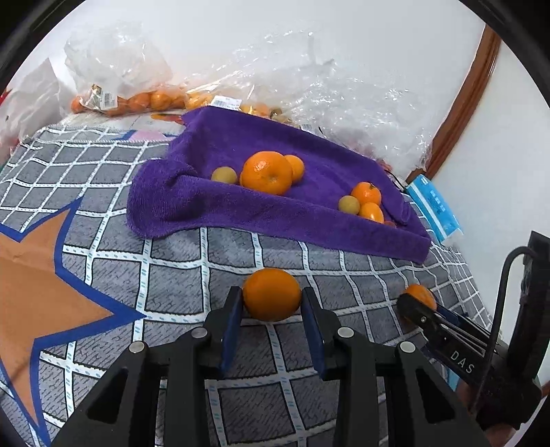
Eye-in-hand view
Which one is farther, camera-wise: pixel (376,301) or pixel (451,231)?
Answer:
Pixel (451,231).
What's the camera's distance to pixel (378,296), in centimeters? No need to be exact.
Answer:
About 18 centimetres.
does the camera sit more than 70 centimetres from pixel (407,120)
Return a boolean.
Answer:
False
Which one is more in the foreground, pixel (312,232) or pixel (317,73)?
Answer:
Pixel (312,232).
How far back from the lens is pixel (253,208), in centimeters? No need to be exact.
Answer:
About 16 centimetres.
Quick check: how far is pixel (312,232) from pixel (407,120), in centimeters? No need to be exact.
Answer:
About 33 centimetres.
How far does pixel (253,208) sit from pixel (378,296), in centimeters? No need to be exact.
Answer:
About 14 centimetres.
